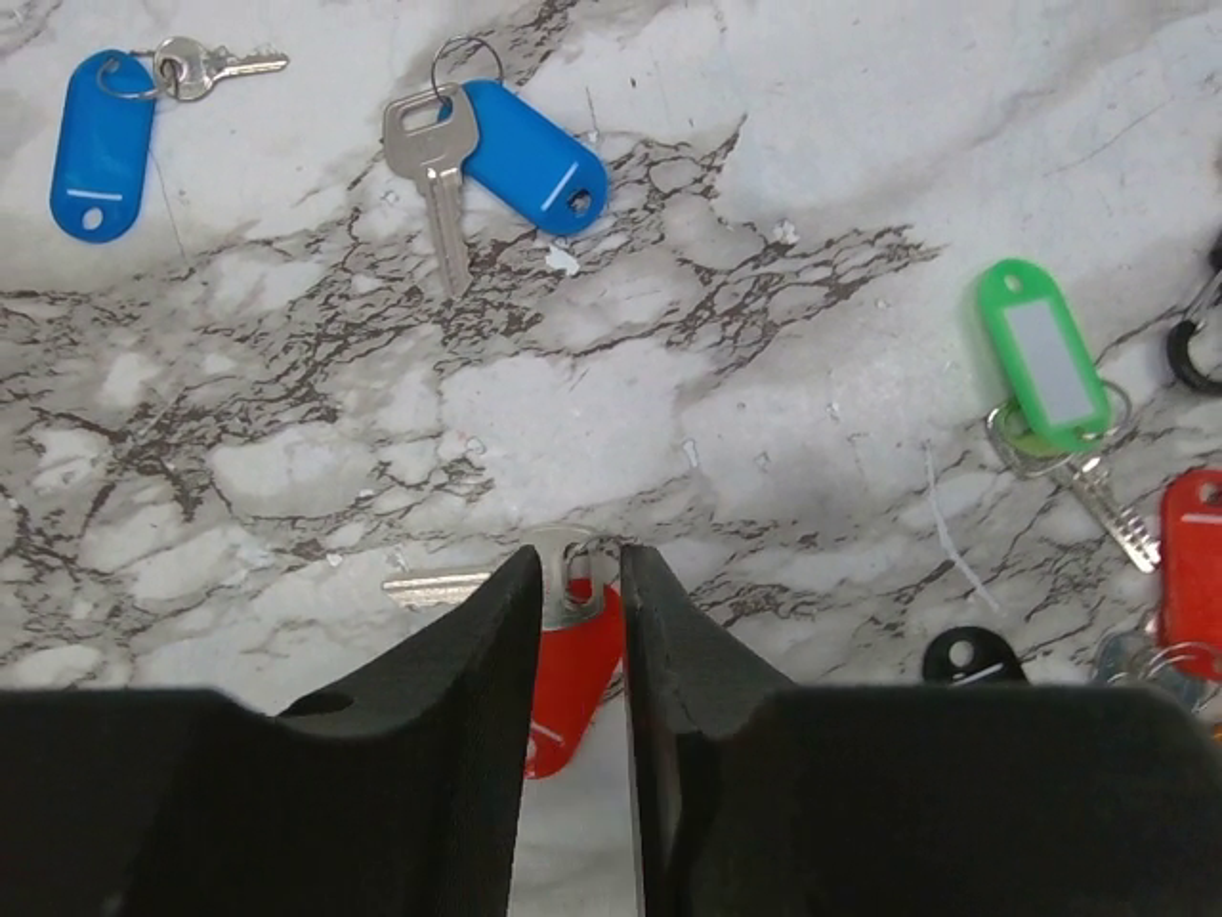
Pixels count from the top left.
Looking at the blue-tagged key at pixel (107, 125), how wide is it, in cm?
2.1 centimetres

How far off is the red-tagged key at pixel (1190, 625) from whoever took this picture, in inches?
6.7 inches

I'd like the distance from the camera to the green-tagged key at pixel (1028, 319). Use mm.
175 millimetres

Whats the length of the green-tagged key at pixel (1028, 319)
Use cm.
4.8 centimetres

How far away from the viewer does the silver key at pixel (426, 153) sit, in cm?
18.4 centimetres

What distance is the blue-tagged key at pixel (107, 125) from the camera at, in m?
0.187 metres

